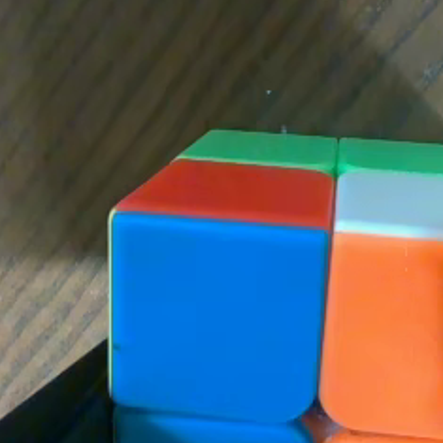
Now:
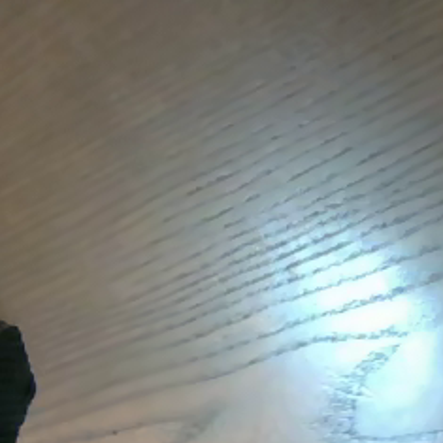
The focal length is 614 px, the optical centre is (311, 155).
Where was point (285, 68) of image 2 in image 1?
out of view
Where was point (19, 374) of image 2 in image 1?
on the gripper
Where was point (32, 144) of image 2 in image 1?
out of view
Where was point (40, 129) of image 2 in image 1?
out of view
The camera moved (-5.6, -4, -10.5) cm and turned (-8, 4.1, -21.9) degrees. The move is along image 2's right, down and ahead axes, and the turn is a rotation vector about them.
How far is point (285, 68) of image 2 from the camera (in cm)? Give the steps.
Same point in image 1: out of view, so can't triangulate
Depth by eye ≈ 20.8 cm
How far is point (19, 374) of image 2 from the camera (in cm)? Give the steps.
Same point in image 1: it moves with the camera, so can't triangulate
Depth by eye ≈ 9.7 cm
